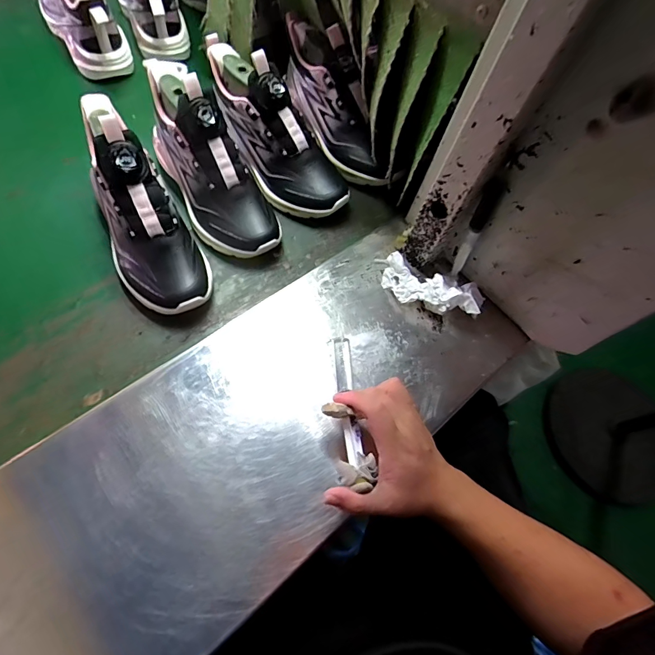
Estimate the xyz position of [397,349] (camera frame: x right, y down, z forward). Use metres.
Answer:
(0.080, 0.025, 0.457)

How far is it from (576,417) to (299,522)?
107.3 cm

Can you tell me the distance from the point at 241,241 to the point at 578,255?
35.8 centimetres

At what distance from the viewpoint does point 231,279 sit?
50.4 cm

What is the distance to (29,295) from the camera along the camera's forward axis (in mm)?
459

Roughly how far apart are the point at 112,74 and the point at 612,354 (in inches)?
46.15

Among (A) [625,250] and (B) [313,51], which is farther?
(B) [313,51]

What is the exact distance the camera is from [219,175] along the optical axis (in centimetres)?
46.9

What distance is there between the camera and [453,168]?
15.13 inches

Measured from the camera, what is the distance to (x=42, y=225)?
1.599 ft

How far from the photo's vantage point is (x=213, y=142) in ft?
1.505

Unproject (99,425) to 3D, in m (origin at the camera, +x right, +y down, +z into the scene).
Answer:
(-0.214, 0.092, 0.376)

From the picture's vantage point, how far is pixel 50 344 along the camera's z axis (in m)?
0.439

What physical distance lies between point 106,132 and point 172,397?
271 millimetres

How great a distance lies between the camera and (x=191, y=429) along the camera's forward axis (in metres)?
0.391

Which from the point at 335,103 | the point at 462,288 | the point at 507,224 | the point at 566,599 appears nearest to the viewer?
the point at 566,599

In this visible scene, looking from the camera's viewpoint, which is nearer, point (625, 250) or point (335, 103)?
point (625, 250)

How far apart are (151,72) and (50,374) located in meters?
0.367

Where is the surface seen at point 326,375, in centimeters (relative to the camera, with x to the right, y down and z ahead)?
(-0.2, 5.2, 43.0)

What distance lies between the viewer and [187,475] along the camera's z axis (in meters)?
0.372

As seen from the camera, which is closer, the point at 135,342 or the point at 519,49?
the point at 519,49

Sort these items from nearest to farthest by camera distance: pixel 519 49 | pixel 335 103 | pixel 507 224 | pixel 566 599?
pixel 519 49
pixel 566 599
pixel 507 224
pixel 335 103

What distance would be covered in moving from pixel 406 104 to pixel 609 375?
37.78 inches
